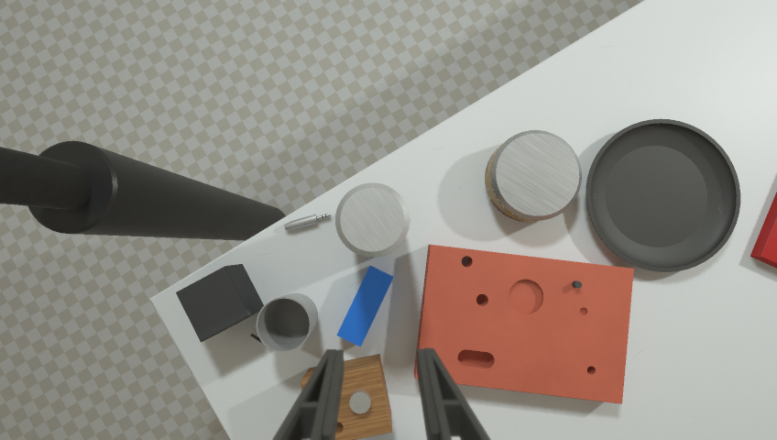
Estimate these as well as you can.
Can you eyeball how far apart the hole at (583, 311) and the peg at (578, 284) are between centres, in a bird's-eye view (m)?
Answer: 0.03
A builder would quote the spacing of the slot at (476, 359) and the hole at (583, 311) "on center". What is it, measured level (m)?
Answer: 0.11
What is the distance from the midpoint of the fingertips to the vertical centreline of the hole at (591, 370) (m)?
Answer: 0.21
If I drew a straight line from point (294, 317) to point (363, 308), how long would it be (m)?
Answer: 0.07
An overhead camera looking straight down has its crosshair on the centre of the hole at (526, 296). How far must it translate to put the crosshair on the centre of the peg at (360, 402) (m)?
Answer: 0.18
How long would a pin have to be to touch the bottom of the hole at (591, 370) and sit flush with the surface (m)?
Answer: 0.01
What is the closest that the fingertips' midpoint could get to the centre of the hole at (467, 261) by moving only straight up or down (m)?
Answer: 0.08
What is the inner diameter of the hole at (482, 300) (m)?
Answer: 0.01
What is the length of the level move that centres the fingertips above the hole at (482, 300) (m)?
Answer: 0.09
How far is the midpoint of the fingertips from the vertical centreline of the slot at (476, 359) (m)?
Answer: 0.11
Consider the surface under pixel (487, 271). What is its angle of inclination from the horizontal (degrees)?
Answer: 0
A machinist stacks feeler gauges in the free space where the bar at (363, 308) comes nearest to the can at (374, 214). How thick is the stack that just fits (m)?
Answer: 0.01
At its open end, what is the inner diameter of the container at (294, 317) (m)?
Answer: 0.05
